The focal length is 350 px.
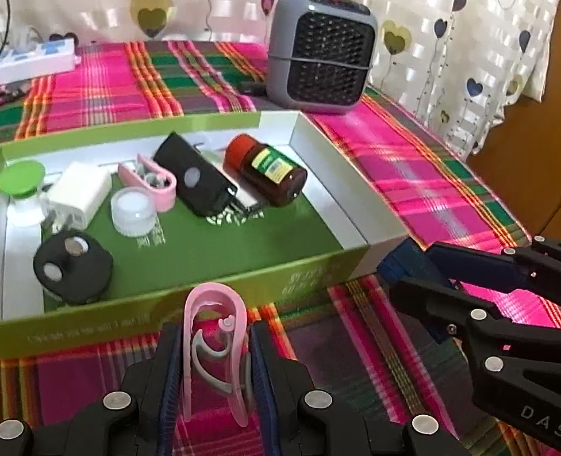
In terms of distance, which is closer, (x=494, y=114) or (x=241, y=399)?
(x=241, y=399)

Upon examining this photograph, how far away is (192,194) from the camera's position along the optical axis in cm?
21.8

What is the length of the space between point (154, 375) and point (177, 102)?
300 mm

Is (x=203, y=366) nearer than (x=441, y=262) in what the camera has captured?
Yes

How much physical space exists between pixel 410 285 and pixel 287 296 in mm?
69

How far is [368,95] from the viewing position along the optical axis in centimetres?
48.3

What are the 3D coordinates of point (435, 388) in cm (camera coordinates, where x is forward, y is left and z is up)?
(18.0, -9.5, -9.1)

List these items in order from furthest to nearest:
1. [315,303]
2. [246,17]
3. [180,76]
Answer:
[246,17] → [180,76] → [315,303]

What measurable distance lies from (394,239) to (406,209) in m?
0.098

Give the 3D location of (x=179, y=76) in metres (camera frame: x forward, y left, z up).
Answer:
(0.382, 0.114, 0.182)

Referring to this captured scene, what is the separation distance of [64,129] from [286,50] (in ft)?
0.721

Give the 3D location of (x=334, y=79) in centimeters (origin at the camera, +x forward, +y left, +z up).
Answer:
(34.7, -6.1, 15.4)

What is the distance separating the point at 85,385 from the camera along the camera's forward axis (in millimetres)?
132

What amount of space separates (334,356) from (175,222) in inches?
4.93

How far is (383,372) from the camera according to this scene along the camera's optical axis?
0.592 feet

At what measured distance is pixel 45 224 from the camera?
7.26 inches

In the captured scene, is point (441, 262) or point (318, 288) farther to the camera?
point (318, 288)

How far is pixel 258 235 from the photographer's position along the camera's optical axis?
0.739 ft

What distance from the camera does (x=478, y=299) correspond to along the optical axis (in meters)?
0.133

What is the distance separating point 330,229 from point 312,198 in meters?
0.033

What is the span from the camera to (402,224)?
21.6cm

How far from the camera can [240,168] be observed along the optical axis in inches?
9.70

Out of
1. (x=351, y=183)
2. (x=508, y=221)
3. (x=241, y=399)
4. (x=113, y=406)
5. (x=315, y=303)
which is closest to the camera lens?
(x=113, y=406)
